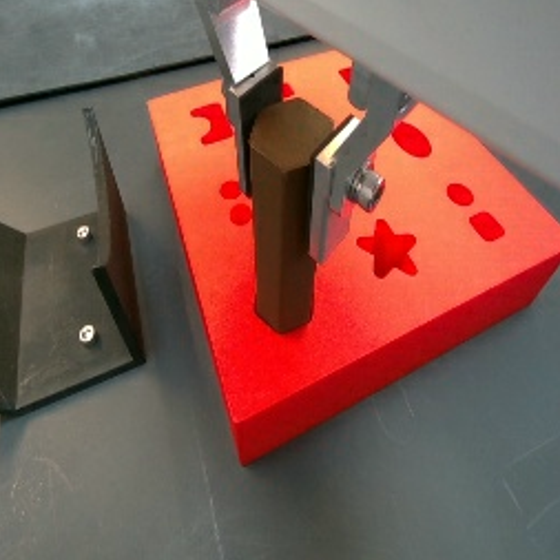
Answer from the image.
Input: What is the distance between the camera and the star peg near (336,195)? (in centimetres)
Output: can't see any star peg
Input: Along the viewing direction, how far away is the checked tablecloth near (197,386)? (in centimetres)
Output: not visible
Input: Give me the depth of the fixture near (63,286). (in centimetres)
Output: 24.6
Input: So is the spot at pixel (76,180) further from the camera than 20 cm, would you say? Return a boolean.
Output: true
Input: Find a red block. Give the pixel, then the depth in centimetres.
Output: (370,330), 18.5 cm
